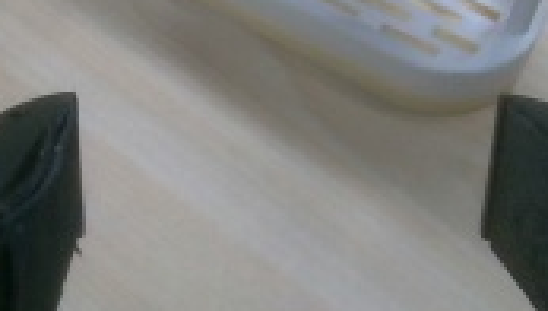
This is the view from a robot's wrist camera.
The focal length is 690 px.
* **the spot at <479, 80> depth estimate:** 22.4 cm
* **the spot at <74, 84> depth estimate:** 24.7 cm
* **the spot at <226, 160> depth estimate:** 23.2 cm
